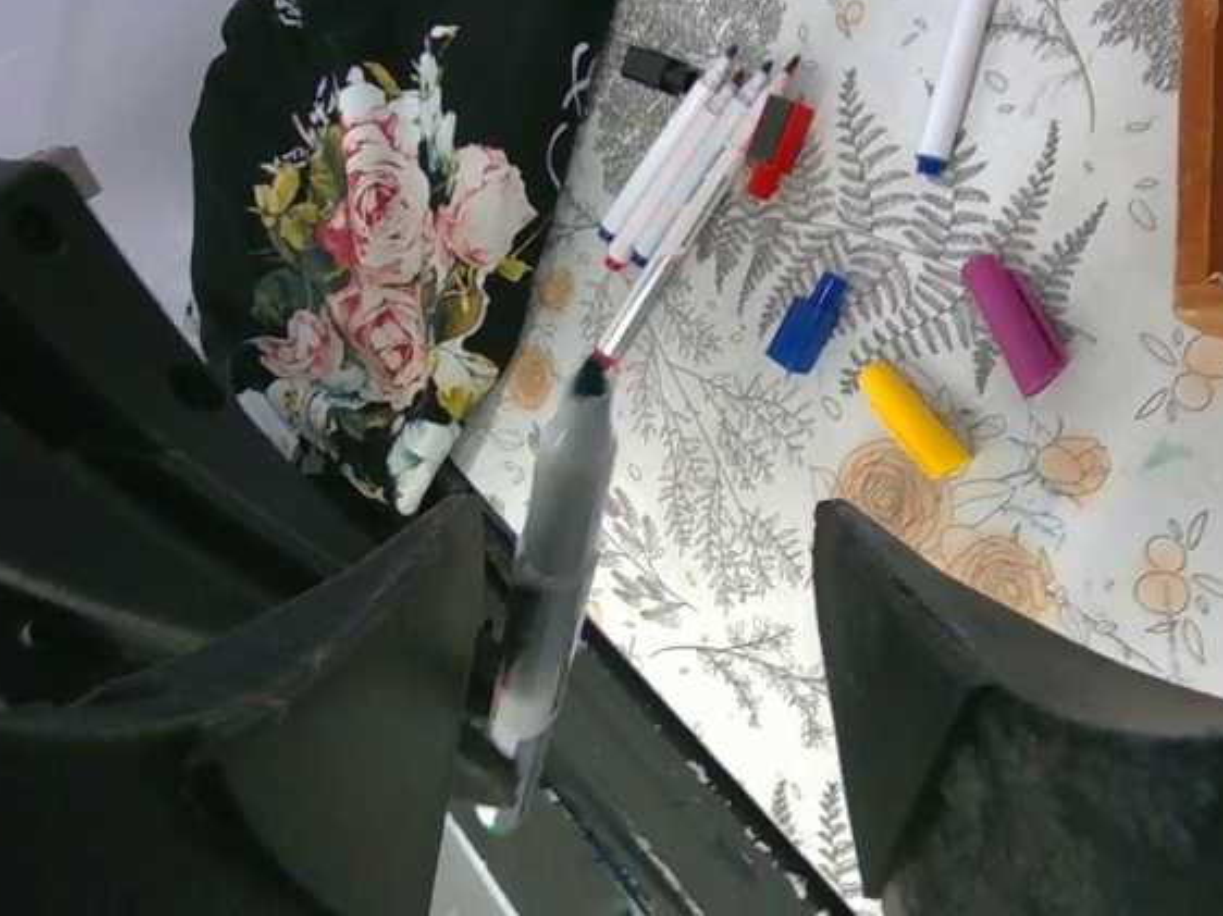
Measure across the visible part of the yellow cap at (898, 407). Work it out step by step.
True size ≈ 4.2 cm
Opposite edges: (864, 369), (956, 473)
Size in pixels = √((956 − 864)² + (473 − 369)²) = 139 px
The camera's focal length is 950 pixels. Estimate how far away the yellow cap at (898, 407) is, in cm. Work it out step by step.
Distance from the camera = focal length × true size / size in pixels = 950 × 4.2 / 139 = 28.7 cm
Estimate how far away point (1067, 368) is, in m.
0.257
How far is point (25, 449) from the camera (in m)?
0.133
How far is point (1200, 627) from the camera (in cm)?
23.3
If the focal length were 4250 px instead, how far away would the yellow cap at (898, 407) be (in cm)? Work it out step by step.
Distance from the camera = focal length × true size / size in pixels = 4250 × 4.2 / 139 = 128.4 cm
